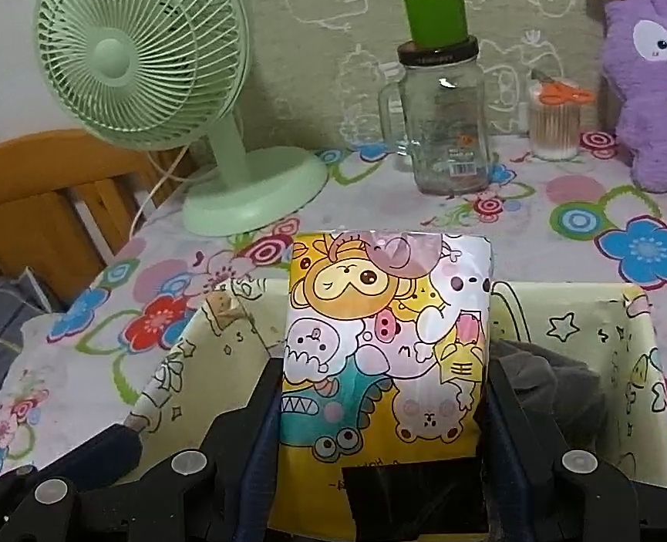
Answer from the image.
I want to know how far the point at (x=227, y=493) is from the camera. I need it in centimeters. It's roughly 7.4 cm from the lens.
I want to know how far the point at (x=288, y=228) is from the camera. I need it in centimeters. It's roughly 45.7 cm from the lens.
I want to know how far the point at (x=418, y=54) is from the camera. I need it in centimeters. It's roughly 36.1 cm from the lens.
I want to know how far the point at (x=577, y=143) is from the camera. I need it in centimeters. It's roughly 43.4 cm from the lens.
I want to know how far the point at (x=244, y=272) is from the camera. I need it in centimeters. It's roughly 40.9 cm from the lens.
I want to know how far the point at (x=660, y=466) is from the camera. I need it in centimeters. It's roughly 10.7 cm from the lens.
